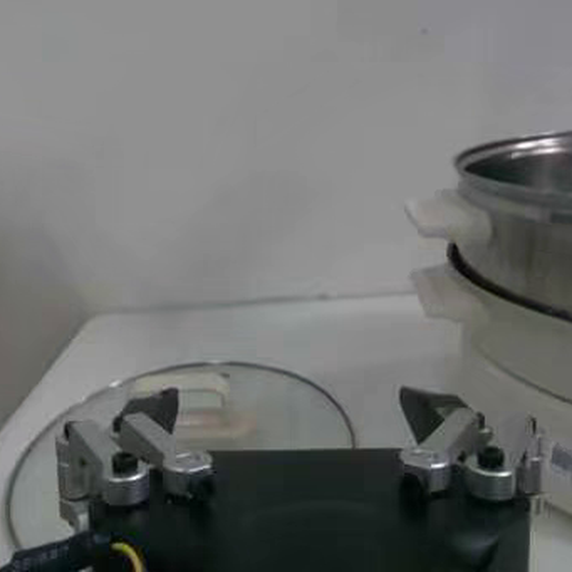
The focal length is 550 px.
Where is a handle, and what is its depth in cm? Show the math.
Location: (445, 217)
Edge pixels: (410, 216), (487, 216)
Span in the image = 487 − 410 = 77 px
True span ≈ 5.1 cm
Depth = focal length × true span ÷ span in the image = 550 × 5.1 ÷ 77 = 36.4 cm
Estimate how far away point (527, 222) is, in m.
0.32
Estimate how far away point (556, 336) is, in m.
0.32
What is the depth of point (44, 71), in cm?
66.2
